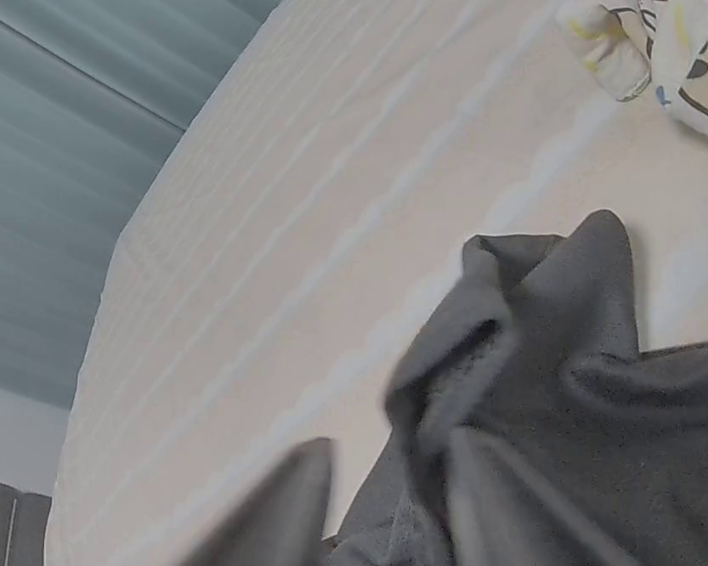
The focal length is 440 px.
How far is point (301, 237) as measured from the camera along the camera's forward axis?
0.316 meters

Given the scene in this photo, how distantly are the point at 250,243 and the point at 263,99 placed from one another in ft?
0.914

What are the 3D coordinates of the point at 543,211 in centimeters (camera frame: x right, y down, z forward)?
(7.6, -2.7, 16.5)

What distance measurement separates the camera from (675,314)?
11.4 cm

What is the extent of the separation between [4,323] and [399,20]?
212.8cm

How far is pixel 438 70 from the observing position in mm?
260

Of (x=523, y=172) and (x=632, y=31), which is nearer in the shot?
(x=632, y=31)

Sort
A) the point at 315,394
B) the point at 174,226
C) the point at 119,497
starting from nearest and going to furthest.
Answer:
the point at 315,394 → the point at 119,497 → the point at 174,226

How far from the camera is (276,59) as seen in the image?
0.627 metres

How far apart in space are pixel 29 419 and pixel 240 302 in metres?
2.293

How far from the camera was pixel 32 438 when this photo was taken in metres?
1.877

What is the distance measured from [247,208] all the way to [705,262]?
1.272 ft

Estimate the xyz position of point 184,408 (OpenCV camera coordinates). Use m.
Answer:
(-0.143, 0.109, 0.364)

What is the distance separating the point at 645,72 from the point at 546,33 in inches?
3.03

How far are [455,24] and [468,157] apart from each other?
0.126m

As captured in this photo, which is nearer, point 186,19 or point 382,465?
point 382,465

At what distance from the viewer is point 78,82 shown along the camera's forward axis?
1141 millimetres

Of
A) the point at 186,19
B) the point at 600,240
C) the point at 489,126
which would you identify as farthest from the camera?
the point at 186,19

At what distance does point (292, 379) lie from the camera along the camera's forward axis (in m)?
0.259

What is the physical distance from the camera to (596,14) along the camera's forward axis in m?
0.126

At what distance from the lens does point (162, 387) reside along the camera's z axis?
16.92 inches

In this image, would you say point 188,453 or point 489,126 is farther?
point 188,453

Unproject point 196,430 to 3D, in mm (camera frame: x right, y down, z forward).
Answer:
(-122, 116, 332)
